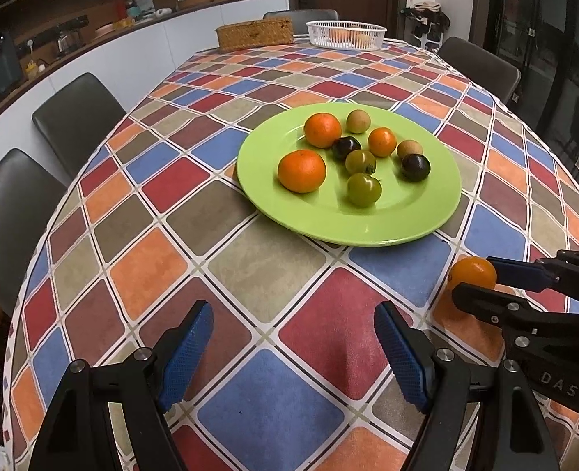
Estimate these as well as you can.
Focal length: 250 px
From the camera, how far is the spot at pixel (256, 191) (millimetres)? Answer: approx. 206 mm
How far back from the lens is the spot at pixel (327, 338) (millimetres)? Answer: approx. 150 mm
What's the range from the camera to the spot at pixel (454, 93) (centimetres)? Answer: approx. 39.4 cm
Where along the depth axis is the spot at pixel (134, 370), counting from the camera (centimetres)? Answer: approx. 6.6 cm
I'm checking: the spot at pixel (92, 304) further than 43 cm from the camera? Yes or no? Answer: no
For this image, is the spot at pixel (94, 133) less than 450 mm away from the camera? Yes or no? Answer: no
